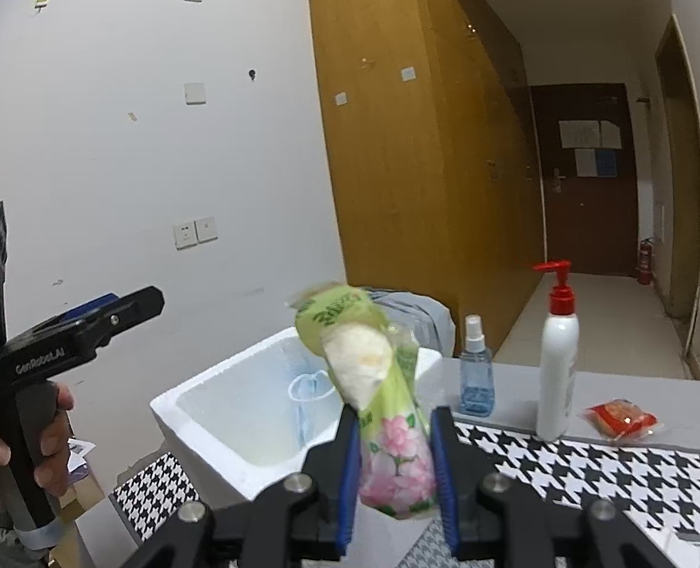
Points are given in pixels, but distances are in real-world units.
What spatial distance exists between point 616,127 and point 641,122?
294mm

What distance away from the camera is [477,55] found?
5.695 feet

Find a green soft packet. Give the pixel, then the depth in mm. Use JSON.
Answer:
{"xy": [377, 382], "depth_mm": 109}

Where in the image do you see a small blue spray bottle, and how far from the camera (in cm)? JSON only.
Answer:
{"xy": [476, 376], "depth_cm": 40.4}

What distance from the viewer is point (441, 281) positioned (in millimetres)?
1517

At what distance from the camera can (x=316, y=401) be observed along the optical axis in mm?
314

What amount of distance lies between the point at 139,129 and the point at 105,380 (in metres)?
0.819

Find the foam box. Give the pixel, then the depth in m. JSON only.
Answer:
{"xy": [209, 411], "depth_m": 0.284}

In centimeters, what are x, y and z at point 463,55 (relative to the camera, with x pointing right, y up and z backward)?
(55.2, 125.6, -156.0)

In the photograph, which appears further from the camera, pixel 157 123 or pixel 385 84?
pixel 385 84

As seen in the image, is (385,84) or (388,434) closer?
(388,434)

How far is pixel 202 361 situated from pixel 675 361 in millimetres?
2448

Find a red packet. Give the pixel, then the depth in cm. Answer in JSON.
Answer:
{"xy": [621, 419], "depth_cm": 29.1}

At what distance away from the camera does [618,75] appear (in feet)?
7.697

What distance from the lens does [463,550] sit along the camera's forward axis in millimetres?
55

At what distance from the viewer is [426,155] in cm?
138.5

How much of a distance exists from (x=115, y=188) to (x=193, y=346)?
619 mm

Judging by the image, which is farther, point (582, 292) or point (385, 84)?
point (582, 292)

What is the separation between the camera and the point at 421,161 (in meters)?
1.404

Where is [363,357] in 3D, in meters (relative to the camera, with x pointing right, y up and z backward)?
(0.004, -0.024, -0.115)

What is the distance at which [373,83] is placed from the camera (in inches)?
56.06
